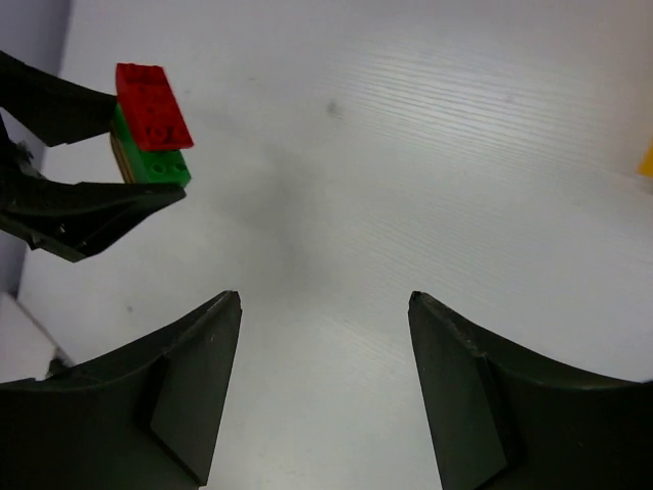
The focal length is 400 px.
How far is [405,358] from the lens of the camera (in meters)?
0.32

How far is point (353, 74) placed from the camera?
0.34 m

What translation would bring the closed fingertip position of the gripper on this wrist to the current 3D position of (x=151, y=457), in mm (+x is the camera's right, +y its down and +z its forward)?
(-33, 20, -73)

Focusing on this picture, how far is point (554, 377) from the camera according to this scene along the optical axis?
0.224 ft

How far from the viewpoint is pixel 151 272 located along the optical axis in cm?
48.0

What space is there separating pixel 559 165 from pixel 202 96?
0.35m

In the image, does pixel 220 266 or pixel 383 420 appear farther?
pixel 220 266

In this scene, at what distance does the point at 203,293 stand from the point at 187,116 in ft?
0.65

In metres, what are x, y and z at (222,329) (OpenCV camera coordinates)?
(-0.032, 0.027, 0.127)

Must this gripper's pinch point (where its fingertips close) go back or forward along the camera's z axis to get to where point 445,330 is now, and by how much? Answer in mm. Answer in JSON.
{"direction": "back", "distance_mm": 46}

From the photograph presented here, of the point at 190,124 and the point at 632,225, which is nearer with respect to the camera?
the point at 632,225

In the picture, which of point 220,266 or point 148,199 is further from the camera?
point 220,266

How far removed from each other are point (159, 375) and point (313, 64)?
33.6 centimetres

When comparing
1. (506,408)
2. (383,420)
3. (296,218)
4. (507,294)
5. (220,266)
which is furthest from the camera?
(220,266)

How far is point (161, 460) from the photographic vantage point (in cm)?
8.1

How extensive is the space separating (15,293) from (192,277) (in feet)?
1.53

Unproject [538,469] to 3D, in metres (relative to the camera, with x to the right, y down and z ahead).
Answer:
(0.034, 0.036, 0.063)

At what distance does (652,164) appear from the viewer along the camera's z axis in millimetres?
212

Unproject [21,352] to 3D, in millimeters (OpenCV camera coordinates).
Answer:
(-497, 181, 656)

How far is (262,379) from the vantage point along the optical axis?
392 mm

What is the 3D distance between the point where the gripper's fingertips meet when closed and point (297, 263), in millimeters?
222

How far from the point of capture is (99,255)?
537 mm

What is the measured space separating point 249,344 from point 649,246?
1.081ft

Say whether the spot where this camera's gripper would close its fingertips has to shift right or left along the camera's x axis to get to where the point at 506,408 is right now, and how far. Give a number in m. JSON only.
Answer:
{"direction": "right", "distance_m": 0.031}

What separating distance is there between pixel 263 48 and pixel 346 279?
237mm

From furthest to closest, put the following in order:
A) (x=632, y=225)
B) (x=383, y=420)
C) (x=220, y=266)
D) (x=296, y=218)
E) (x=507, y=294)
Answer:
(x=220, y=266) → (x=296, y=218) → (x=383, y=420) → (x=507, y=294) → (x=632, y=225)

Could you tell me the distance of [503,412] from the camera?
7.0 cm
